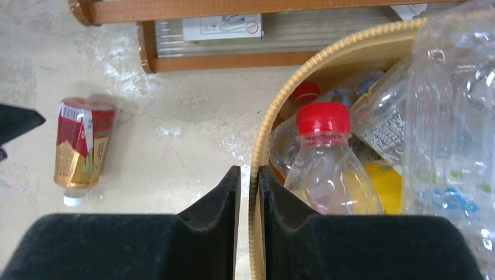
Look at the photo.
- camera-to-cap @ [324, 116] distance: 145 millimetres.
- left or right from the fingertips to the cap @ [324, 116]: Right.
